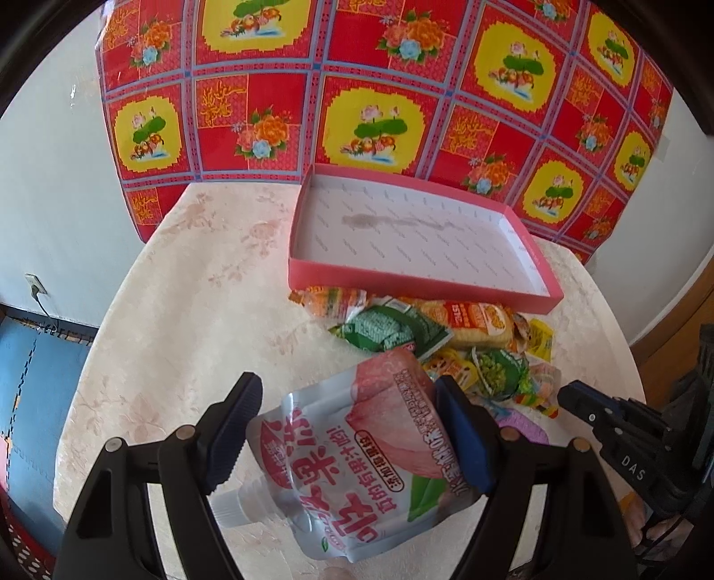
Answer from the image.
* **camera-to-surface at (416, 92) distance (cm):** 22.8
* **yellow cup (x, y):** not found
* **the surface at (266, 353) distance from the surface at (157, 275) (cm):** 12.6
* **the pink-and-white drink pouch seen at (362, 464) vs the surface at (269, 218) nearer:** pink-and-white drink pouch seen at (362, 464)
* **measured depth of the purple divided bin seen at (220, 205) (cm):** no purple divided bin in view
